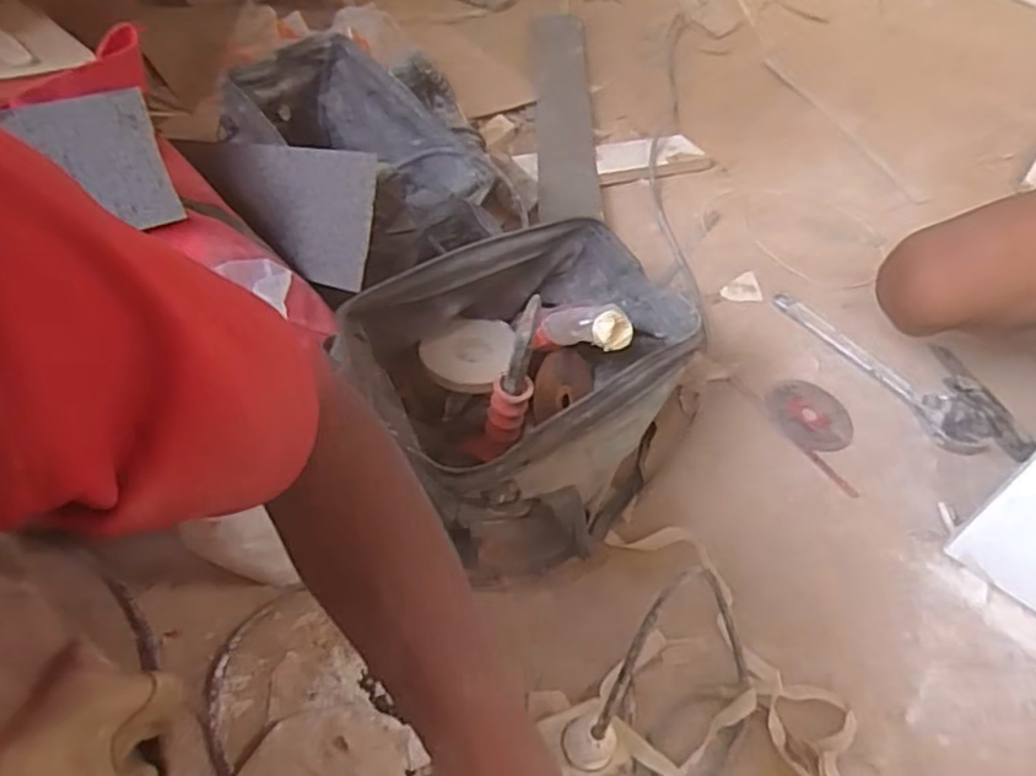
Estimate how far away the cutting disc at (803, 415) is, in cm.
85.3
